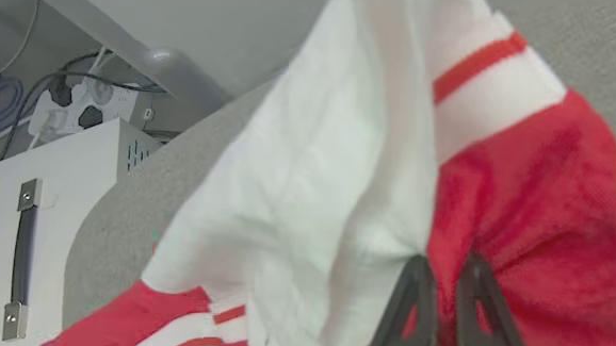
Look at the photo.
- distance camera the white cabinet at (15, 285)
Measure in millimeters. Answer in a sentence.
- I'd say 661 millimetres.
- Depth of the spot at pixel (74, 168) from the viewer (millimeters)? Tell me briefly.
- 711 millimetres.
- Check whether the distance from the camera to the spot at pixel (95, 277) is below 500 millimetres.
- yes
